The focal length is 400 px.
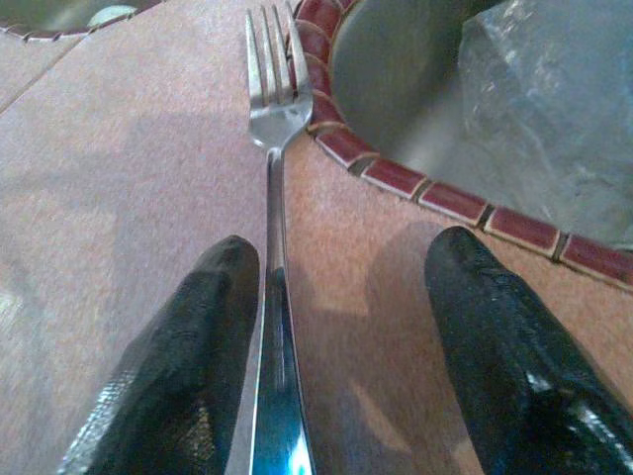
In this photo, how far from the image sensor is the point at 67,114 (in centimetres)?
16.6

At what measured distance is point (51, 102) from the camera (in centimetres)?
17.3

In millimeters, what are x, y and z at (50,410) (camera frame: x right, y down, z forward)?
(-71, 48, 106)

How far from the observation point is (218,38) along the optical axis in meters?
0.166

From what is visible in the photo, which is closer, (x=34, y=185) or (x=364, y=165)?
(x=364, y=165)

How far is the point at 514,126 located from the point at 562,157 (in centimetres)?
3.4

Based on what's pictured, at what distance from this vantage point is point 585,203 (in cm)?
23.8

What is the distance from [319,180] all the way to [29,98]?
0.150 m

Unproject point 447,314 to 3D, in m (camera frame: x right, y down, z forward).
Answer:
(0.031, 0.019, 0.093)

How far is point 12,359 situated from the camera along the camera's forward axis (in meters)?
0.117

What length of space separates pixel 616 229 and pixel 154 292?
249mm

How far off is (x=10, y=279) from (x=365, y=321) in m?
0.118

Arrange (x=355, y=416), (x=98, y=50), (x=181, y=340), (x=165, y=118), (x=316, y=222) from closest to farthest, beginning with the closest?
(x=181, y=340) < (x=355, y=416) < (x=316, y=222) < (x=165, y=118) < (x=98, y=50)

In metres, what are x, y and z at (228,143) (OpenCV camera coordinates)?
(-0.030, -0.030, 0.135)

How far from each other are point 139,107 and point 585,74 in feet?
0.810

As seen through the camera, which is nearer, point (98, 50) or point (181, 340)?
point (181, 340)

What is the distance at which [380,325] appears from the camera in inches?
3.87

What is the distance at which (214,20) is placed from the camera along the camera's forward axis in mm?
172

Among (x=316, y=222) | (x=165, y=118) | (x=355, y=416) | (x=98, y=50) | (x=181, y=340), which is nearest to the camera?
(x=181, y=340)

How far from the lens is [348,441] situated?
8.8 cm

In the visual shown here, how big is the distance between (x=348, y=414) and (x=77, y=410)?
0.072 meters

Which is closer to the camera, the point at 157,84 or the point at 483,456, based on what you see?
the point at 483,456

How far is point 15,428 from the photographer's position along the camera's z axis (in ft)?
0.349
